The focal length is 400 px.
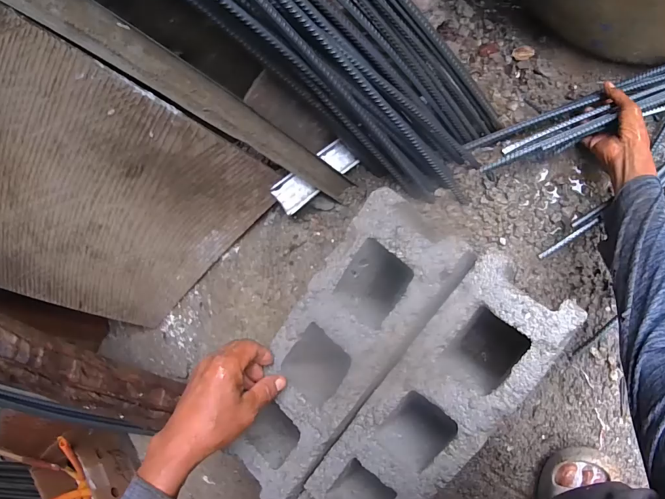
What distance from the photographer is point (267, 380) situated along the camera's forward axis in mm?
409

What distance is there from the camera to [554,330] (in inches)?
12.73

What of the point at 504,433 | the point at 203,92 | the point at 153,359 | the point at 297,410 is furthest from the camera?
the point at 153,359

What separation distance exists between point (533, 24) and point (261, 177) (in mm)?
493

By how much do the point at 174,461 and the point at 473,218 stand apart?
490mm

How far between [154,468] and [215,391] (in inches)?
3.83

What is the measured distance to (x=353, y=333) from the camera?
0.41 meters

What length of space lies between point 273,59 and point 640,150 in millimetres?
433

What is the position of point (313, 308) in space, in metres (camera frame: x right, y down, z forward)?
(-0.021, 0.063, 0.433)

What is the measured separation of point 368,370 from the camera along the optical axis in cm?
39.1

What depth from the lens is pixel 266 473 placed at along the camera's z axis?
1.409 feet

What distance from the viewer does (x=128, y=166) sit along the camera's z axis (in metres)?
0.48

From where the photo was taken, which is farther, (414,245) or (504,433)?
(504,433)

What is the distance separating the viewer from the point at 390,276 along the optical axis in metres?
0.51

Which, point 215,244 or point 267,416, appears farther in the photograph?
point 215,244

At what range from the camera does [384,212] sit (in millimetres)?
413

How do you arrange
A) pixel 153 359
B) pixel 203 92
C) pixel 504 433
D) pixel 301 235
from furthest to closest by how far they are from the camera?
pixel 153 359
pixel 301 235
pixel 504 433
pixel 203 92

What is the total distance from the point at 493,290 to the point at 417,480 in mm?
212

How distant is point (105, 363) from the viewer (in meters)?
0.47

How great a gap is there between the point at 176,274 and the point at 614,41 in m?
0.78

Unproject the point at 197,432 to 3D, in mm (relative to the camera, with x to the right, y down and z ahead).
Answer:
(-129, 157, 321)

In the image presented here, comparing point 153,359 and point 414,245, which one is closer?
point 414,245

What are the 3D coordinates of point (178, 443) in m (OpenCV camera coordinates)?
(-0.149, 0.167, 0.316)
